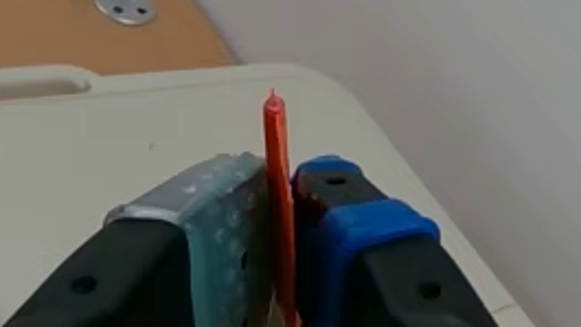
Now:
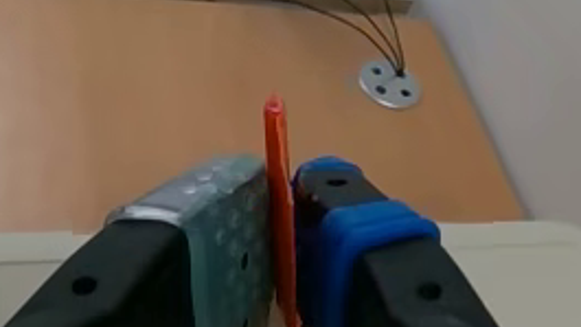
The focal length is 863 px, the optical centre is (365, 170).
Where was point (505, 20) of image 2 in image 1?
out of view
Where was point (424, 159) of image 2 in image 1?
[168, 63]
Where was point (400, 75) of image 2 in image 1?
out of view
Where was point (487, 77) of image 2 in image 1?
out of view
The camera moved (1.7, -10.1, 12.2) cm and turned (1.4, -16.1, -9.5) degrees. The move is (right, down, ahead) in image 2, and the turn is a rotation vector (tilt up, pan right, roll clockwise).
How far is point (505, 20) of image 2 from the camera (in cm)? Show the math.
Same point in image 1: out of view, so can't triangulate
Estimated depth: about 93.1 cm
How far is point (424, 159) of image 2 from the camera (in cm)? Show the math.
Same point in image 1: (168, 63)
Lens distortion: small
With the camera's turn undone = (168, 63) rotated by (-1.4, 16.1, 9.5) degrees = (431, 76)
Parallax in y = 76 - 159 = -83 px
Pixels from centre = 76 - 170 = -94 px
Depth = (focal length * move down - pixels from centre * move ahead) / parallax = (863 * (-10.1) - (-94) * 12.2) / (-83) = (-8716.3 - (-1146.8)) / (-83) = -7569.5 / (-83) = 91.2 cm
